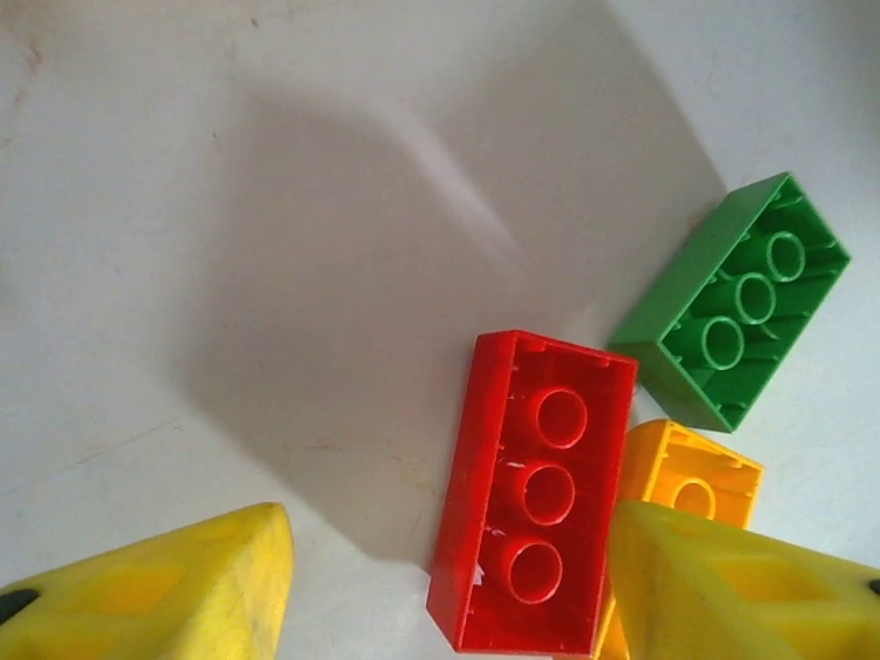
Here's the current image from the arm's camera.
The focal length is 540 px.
Let me know the depth of the red brick at <534, 494>. -> 4.5 inches
Is the red brick at <534, 494> rightward of where the gripper currently is? -> yes
